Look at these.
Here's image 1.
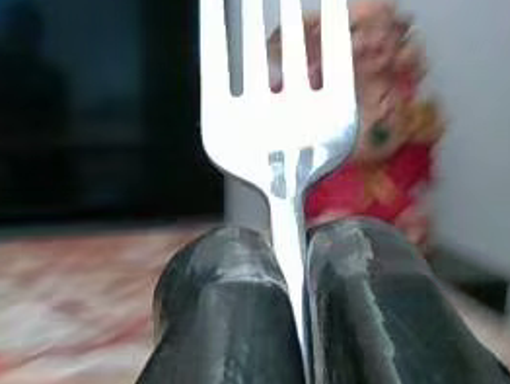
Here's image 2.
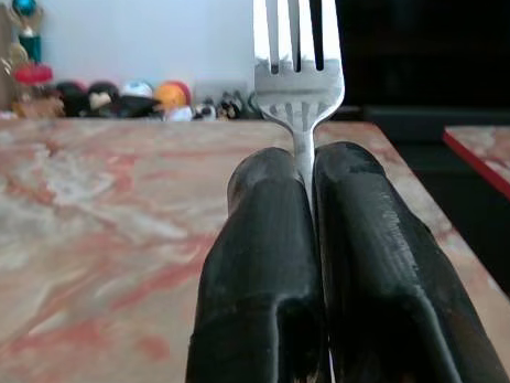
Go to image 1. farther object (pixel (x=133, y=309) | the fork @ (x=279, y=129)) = pixel (x=133, y=309)
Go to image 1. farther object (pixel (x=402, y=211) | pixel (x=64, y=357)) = pixel (x=402, y=211)
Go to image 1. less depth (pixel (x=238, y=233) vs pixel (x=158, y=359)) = pixel (x=158, y=359)
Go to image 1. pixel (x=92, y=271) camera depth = 77.1 centimeters
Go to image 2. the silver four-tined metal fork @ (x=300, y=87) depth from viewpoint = 11.5 centimeters
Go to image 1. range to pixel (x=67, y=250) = 84.5 centimeters
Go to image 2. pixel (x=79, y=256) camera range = 38.3 centimeters
